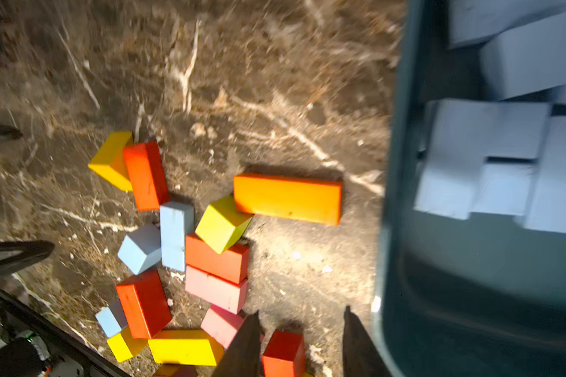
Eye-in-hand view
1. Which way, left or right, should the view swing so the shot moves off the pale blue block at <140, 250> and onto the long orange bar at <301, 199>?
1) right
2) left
1
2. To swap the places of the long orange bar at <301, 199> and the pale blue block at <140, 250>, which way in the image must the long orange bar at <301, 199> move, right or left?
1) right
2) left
2
